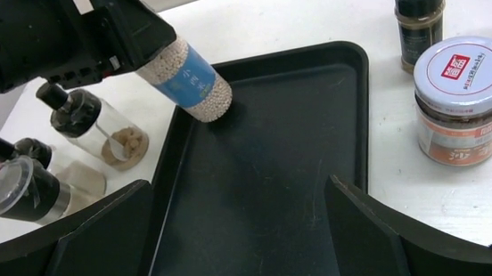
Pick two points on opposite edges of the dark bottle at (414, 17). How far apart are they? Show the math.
Real span ≈ 3.7 cm
Endpoints: (397, 17), (442, 17)
Span in the image = 442 - 397 = 45 px
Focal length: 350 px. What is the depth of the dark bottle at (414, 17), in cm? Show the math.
Depth = focal length · real span / span in the image = 350 · 3.7 / 45 = 28.8 cm
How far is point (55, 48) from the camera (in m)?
0.24
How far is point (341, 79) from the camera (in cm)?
39.4
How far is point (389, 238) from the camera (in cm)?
8.2
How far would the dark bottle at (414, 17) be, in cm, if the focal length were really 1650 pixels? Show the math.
Depth = focal length · real span / span in the image = 1650 · 3.7 / 45 = 135.7 cm
